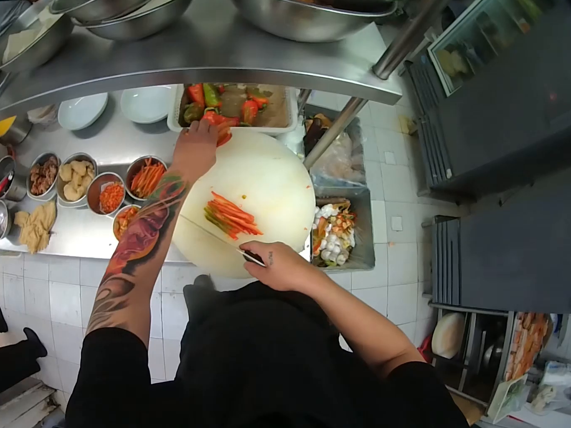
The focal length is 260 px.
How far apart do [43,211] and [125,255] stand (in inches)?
21.70

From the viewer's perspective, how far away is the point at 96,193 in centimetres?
57.7

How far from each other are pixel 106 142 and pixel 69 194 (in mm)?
229

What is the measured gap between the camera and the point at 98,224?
24.71 inches

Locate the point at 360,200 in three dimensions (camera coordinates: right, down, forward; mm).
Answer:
(326, -62, 1085)

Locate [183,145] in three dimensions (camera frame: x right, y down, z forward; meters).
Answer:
(-0.204, -0.144, 0.488)

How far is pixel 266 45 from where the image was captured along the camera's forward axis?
1.059 feet

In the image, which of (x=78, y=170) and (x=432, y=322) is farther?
(x=432, y=322)

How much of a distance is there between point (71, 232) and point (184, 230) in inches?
30.77

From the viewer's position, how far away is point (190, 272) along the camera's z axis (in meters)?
1.407

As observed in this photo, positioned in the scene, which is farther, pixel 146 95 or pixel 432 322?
pixel 432 322

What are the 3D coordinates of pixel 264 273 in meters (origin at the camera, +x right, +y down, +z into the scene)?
(-0.036, 0.107, 0.454)

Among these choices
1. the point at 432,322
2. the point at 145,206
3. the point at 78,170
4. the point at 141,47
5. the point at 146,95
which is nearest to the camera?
the point at 141,47

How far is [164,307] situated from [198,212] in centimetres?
101.2

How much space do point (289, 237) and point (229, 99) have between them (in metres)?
0.471

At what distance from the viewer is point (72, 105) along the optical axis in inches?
23.22

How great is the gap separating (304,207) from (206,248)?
982 mm

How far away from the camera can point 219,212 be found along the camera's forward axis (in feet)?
1.890

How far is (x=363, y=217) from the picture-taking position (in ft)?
3.541

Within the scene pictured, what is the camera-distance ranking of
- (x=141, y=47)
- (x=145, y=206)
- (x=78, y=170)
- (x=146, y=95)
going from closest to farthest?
(x=141, y=47) < (x=145, y=206) < (x=78, y=170) < (x=146, y=95)

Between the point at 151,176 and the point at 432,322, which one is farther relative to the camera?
the point at 432,322

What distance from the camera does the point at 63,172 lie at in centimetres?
54.0

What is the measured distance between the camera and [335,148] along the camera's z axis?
1089 mm
